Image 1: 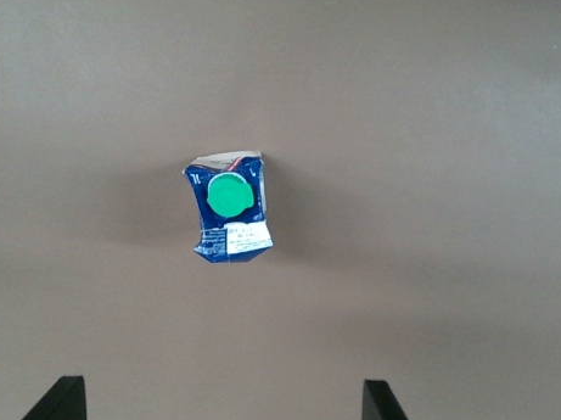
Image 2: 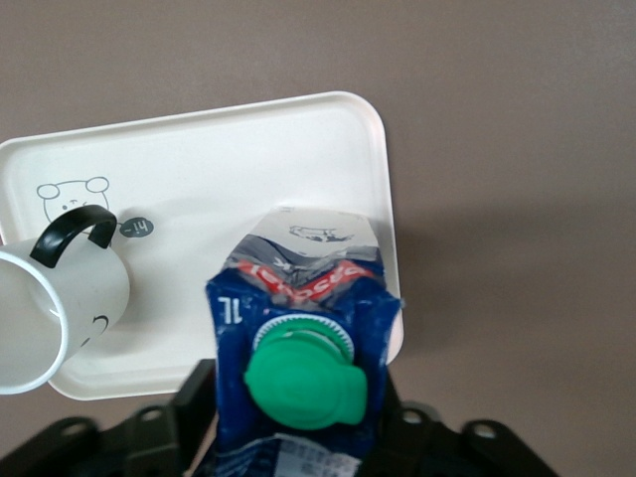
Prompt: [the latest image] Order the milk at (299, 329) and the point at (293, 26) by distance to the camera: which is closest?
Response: The milk at (299, 329).

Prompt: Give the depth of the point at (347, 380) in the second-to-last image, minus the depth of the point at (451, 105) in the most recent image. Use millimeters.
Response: 307 millimetres.

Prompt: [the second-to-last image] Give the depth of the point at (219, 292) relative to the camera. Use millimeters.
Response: 567 millimetres.

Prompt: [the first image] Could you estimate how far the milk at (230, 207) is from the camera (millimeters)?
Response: 352 millimetres.

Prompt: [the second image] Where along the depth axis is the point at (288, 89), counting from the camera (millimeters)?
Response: 286 millimetres.

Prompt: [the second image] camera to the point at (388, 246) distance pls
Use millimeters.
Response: 297 millimetres.

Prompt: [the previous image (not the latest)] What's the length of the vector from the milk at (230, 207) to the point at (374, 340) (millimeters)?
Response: 322 millimetres.

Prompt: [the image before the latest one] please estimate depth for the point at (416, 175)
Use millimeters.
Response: 557 millimetres.

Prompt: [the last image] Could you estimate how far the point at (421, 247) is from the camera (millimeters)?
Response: 304 millimetres.

